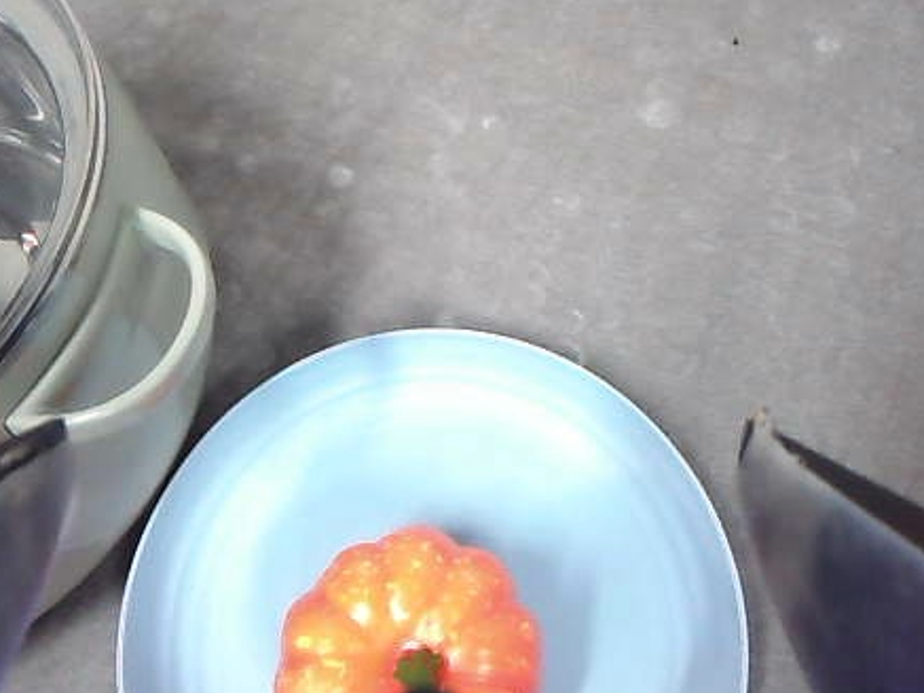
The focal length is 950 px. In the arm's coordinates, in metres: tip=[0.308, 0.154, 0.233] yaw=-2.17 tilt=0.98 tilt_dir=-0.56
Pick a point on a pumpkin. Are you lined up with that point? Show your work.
Pumpkin: pixel (407, 611)
Where the gripper would land if it went straight down: (435, 680)
Offset right in the picture ≈ -0.008 m
Offset up in the picture ≈ 0.019 m
Picture right, in the arm's axes = (cos(yaw), sin(yaw)) = (cos(-2.17), sin(-2.17)) = (-0.564, -0.826)
Picture up, in the arm's axes = (-sin(yaw), cos(yaw)) = (0.826, -0.564)
Move = offset right × picture right + offset up × picture up = -0.008 × (-0.564, -0.826) + 0.019 × (0.826, -0.564) = (0.020, -0.004) m
Goal = tip + move = (0.308, 0.154) + (0.020, -0.004) = (0.328, 0.150) m
Length of the move = √(0.020² + (-0.004)²) = 0.02040 m
Lined up (within 0.02 m)? 0.02040 ≥ 0.02, so no
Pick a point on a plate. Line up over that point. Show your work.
Plate: pixel (415, 434)
Where the gripper would land if it went straight down: (435, 680)
Offset right in the picture ≈ -0.008 m
Offset up in the picture ≈ 0.096 m
Picture right, in the arm's axes = (cos(yaw), sin(yaw)) = (cos(-2.17), sin(-2.17)) = (-0.564, -0.826)
Picture up, in the arm's axes = (-sin(yaw), cos(yaw)) = (0.826, -0.564)
Move = offset right × picture right + offset up × picture up = -0.008 × (-0.564, -0.826) + 0.096 × (0.826, -0.564) = (0.084, -0.048) m
Goal = tip + move = (0.308, 0.154) + (0.084, -0.048) = (0.392, 0.106) m
Length of the move = √(0.084² + (-0.048)²) = 0.097 m
Lined up already (within 0.02 m)? 0.097 ≥ 0.02, so no
